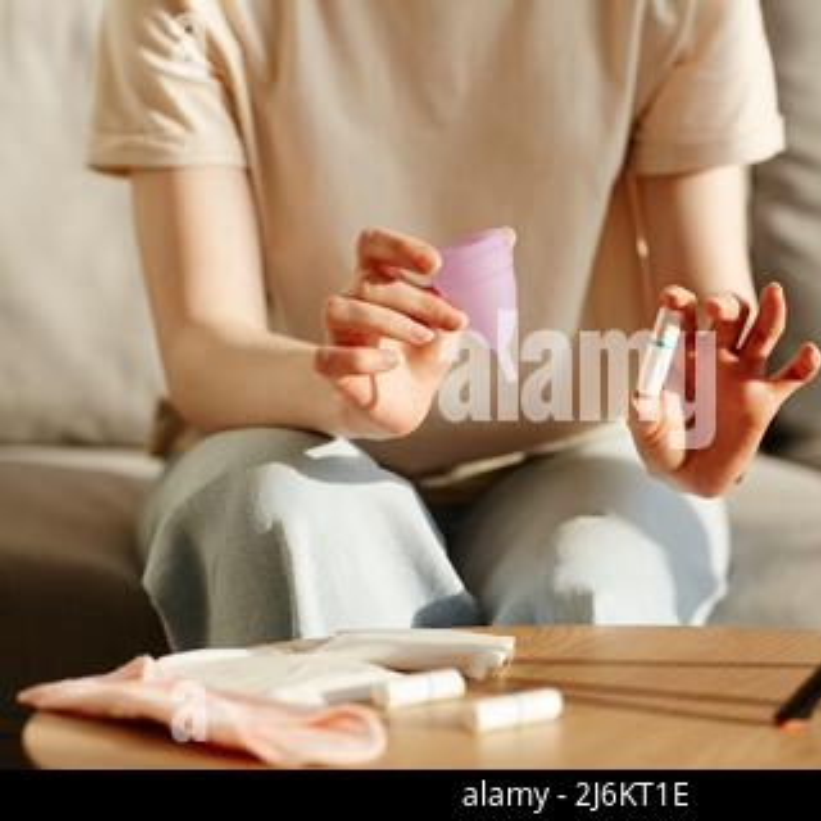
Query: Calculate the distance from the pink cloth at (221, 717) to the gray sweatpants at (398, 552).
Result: approx. 1.5ft
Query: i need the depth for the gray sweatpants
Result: approx. 6.6ft
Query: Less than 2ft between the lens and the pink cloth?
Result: no
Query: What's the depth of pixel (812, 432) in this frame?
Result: approx. 9.3ft
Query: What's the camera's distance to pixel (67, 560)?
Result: approx. 7.5ft
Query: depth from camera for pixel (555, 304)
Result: approx. 7.6ft
